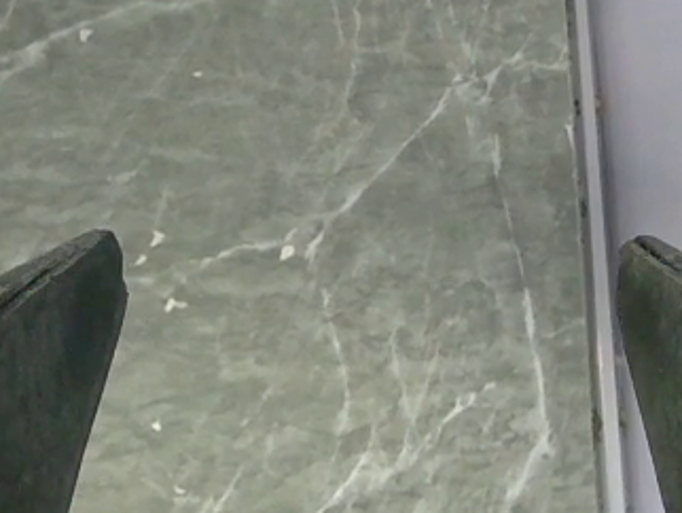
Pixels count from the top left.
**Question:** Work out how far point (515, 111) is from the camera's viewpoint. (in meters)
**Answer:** 0.579

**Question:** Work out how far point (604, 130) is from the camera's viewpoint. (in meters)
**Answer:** 0.625

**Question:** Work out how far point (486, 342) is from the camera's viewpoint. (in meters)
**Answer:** 0.524

